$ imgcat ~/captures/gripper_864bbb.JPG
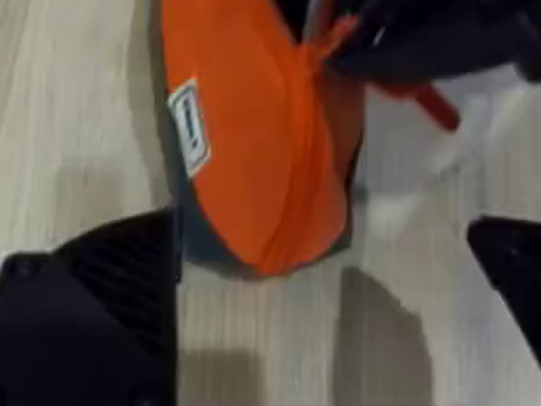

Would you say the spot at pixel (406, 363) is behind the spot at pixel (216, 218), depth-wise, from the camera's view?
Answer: yes
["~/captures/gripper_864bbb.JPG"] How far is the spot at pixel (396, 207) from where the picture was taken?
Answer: 0.336 meters
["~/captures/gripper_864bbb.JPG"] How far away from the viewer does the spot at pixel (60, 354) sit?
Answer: 0.135 meters
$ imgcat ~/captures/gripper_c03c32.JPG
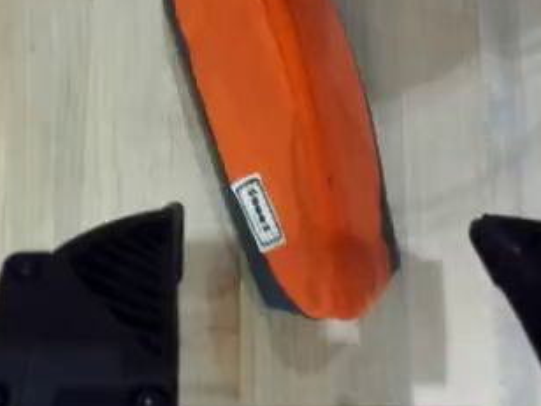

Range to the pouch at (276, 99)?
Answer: 0.271 meters
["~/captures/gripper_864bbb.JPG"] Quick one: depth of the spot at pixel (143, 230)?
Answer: 0.174 meters
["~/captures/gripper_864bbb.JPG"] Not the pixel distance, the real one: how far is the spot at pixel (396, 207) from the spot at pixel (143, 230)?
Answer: 0.189 meters
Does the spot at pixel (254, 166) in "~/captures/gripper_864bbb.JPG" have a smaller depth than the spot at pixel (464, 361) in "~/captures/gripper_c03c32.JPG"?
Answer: yes
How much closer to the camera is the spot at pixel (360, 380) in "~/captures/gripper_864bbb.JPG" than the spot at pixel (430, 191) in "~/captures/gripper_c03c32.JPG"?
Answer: 0.071 meters
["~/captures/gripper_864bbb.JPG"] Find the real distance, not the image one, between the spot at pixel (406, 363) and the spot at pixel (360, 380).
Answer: 0.024 meters
